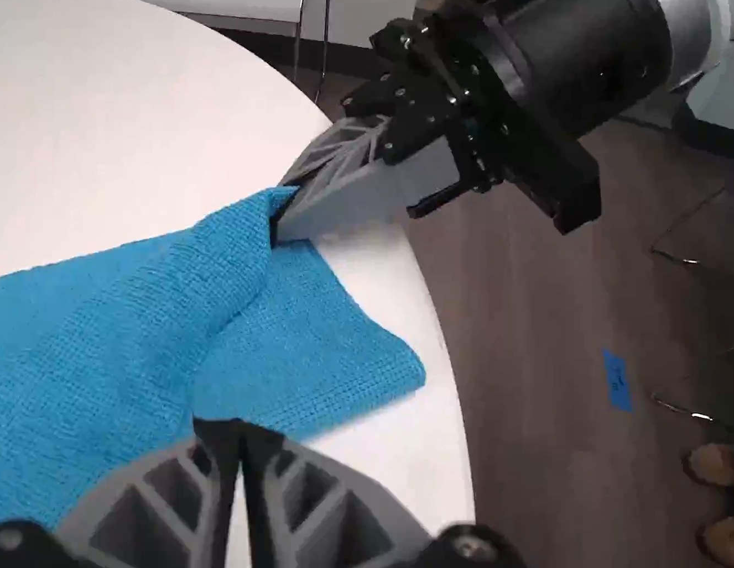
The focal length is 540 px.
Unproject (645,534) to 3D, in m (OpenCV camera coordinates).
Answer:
(0.514, 0.446, 0.979)

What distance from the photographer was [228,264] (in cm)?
20.5

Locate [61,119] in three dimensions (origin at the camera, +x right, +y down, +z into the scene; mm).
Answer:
(-177, -100, 288)

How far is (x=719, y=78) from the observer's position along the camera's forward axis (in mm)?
1877

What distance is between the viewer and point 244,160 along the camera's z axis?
0.937 ft

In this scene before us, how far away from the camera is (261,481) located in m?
0.093

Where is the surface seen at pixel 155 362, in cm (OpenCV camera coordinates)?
(-7.3, 2.8, 18.1)

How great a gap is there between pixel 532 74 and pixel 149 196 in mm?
177

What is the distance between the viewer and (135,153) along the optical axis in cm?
27.7

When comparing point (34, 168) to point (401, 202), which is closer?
point (401, 202)

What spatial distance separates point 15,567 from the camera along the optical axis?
60mm

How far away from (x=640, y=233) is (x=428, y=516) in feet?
5.370

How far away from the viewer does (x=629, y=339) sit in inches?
51.64

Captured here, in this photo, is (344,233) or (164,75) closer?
(344,233)

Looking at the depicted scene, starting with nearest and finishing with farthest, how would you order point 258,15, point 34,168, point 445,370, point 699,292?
point 445,370 → point 34,168 → point 258,15 → point 699,292

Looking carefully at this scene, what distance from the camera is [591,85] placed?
0.206 meters

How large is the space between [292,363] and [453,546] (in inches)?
5.08

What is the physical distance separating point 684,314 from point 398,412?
1.444 meters

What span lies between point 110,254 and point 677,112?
92.47 inches

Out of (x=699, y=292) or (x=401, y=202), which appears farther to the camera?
(x=699, y=292)

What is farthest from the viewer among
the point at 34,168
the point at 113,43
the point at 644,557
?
the point at 644,557

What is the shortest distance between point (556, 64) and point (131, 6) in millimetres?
372

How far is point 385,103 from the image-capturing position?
0.231 metres
